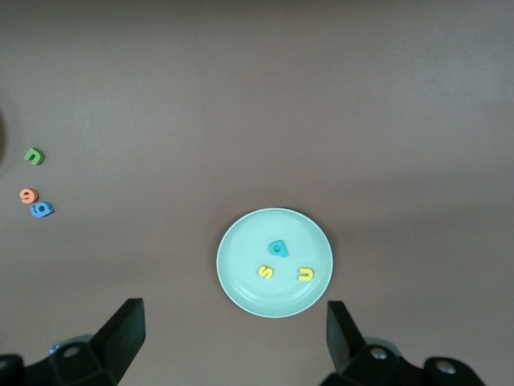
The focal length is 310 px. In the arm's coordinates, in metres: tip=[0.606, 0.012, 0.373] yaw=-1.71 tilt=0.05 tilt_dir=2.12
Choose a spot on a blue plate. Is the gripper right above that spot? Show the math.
Blue plate: pixel (274, 264)
Where the gripper would land: (258, 197)
Gap right in the picture ≈ 0.027 m
Gap up in the picture ≈ -0.120 m
Picture right, in the arm's axes = (cos(yaw), sin(yaw)) = (cos(-1.71), sin(-1.71)) = (-0.139, -0.990)
Picture up, in the arm's axes = (-sin(yaw), cos(yaw)) = (0.990, -0.139)
Move = gap right × picture right + gap up × picture up = 0.027 × (-0.139, -0.990) + (-0.120) × (0.990, -0.139) = (-0.123, -0.010) m
Target = tip + move = (0.606, 0.012) + (-0.123, -0.010) = (0.483, 0.002) m
Distance to move = √((-0.123)² + (-0.010)²) = 0.123 m
Lined up (within 0.02 m)? 0.123 ≥ 0.02, so no
